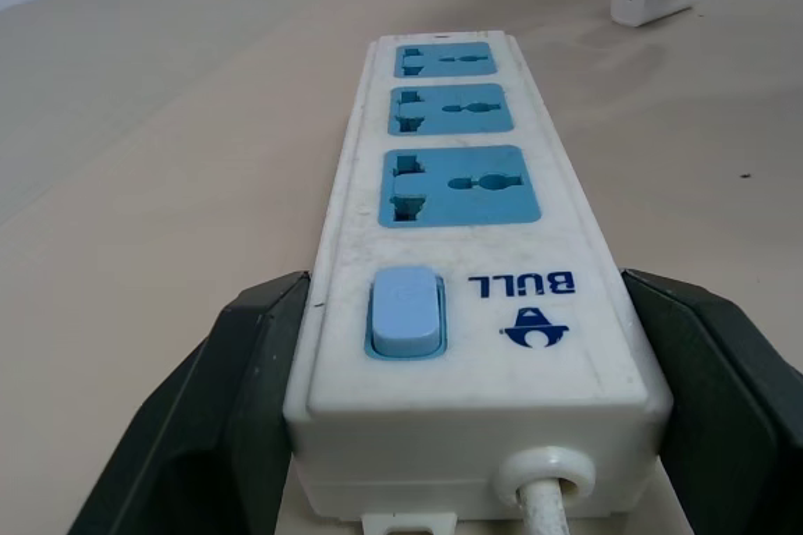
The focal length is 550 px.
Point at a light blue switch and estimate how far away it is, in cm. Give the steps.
Position in the image: (404, 312)
Endpoints: (368, 312), (444, 312)
Apparent span = 444 - 368 = 76 px
Physical span ≈ 1.2 cm
Depth = focal length × physical span / apparent span = 550 × 1.2 / 76 = 8.7 cm
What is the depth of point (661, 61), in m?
0.254
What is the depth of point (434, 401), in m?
0.077
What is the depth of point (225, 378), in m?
0.067
